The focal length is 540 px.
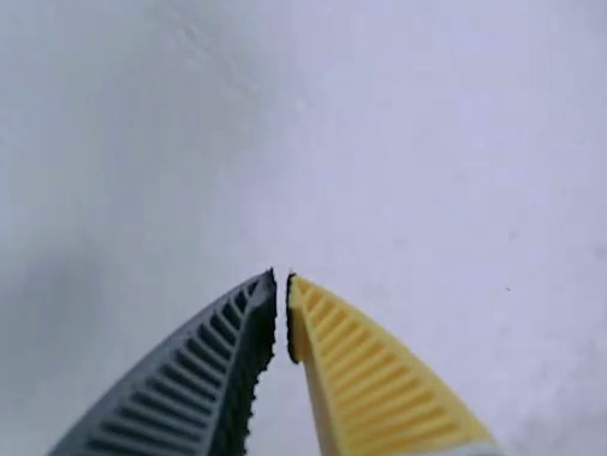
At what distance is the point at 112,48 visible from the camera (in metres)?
0.248

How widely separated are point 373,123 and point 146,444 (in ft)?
0.571

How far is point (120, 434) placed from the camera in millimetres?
87

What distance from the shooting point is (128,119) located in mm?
242

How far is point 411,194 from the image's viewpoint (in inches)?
8.86

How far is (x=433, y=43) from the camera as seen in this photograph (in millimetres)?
233

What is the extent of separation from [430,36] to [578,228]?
102 millimetres

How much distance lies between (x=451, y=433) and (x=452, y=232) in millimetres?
142

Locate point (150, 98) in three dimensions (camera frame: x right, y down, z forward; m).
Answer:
(-0.068, -0.058, 0.243)

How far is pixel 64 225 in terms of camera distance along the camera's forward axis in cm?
23.7

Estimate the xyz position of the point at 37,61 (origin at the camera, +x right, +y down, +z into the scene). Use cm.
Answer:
(-12.2, -7.6, 25.1)

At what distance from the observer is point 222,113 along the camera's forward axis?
23.8cm

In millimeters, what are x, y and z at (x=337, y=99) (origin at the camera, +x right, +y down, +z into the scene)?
(15, -56, 234)

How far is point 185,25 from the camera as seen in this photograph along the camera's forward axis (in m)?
0.246

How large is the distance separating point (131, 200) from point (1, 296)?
0.221 ft

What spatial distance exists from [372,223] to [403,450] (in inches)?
5.71

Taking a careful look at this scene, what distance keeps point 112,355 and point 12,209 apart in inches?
3.09

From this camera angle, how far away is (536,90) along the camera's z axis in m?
0.226
